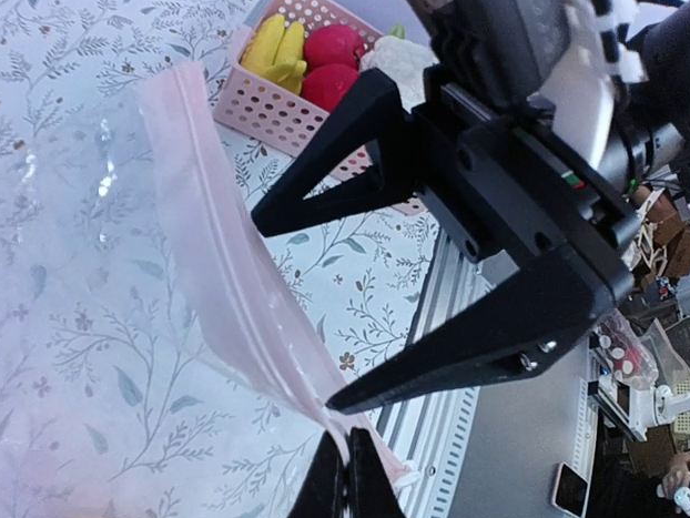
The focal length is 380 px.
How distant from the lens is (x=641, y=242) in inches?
114.90

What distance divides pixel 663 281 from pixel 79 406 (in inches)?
214.98

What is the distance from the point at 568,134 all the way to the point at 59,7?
0.483 m

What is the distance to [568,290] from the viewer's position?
0.262 feet

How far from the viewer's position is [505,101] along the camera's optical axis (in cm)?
7.7

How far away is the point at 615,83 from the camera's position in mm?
73

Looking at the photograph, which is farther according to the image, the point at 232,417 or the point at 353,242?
the point at 353,242

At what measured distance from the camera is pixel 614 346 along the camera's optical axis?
2.160 feet

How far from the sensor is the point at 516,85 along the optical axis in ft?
0.234

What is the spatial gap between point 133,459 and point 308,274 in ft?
0.732

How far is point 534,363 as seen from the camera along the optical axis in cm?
11.2

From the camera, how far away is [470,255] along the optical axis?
0.156 meters

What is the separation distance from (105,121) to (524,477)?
0.666 meters

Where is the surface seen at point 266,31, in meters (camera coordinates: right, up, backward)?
(-0.091, 0.264, -0.379)

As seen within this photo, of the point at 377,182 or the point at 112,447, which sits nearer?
the point at 377,182

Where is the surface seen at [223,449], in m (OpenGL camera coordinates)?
(-0.093, -0.147, -0.256)

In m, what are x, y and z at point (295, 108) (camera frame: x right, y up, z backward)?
(-0.044, 0.135, -0.318)

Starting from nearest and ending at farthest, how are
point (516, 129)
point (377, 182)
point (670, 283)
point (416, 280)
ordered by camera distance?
point (516, 129) < point (377, 182) < point (416, 280) < point (670, 283)

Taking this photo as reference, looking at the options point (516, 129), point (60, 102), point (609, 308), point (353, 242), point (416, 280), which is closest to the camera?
point (609, 308)

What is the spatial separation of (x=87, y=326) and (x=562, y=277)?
0.932ft

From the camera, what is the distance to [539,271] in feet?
0.278

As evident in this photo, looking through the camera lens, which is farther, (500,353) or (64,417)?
(64,417)

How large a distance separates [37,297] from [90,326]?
0.047 m
